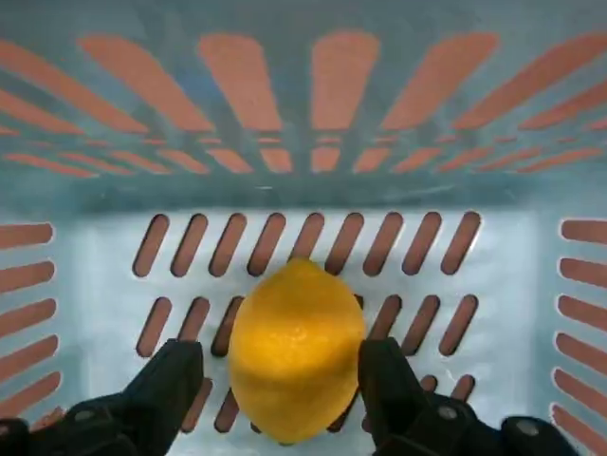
Give me the width of the yellow fruit, please. [centimetres] I'd estimate 7.2 cm.
The yellow fruit — depth (centimetres)? It's about 14.9 cm away.
Estimate the distance that separates the yellow fruit at [296, 352] and the blue basket at [105, 275]. [centimetres] Just about 12.6 cm.
